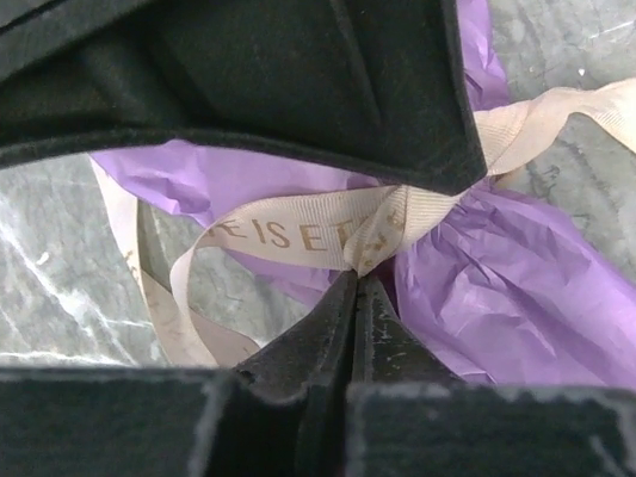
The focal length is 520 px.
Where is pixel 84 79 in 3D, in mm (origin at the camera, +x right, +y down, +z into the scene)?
(-37, -26, 87)

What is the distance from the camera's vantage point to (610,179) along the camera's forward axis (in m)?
0.182

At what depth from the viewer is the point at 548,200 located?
190 mm

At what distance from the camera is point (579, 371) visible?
12.8 centimetres

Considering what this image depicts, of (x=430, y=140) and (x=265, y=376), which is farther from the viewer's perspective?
(x=430, y=140)

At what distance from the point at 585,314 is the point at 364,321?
63 mm

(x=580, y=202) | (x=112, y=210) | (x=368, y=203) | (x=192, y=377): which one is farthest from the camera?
(x=112, y=210)

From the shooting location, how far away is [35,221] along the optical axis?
0.292 m

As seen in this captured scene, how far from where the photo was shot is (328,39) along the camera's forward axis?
0.100 m

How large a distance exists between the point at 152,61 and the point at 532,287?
105 mm

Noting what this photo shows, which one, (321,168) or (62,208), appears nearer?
(321,168)

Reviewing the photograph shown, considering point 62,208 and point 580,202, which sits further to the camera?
point 62,208

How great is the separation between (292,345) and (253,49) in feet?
0.179

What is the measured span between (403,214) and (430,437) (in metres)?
0.109

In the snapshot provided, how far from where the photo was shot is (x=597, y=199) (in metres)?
0.183

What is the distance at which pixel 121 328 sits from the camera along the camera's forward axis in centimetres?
26.4

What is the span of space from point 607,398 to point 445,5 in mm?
88

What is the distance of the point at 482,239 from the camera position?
0.142 metres

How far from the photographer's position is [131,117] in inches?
3.55

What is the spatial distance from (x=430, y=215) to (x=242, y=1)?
73 millimetres

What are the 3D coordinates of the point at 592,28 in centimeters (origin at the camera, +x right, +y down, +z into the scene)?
(10.8, -8.3, 18.8)

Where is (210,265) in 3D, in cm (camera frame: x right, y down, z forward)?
(-4.9, 1.2, 24.7)

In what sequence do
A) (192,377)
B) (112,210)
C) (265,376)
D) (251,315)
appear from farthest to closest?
(112,210) → (251,315) → (265,376) → (192,377)
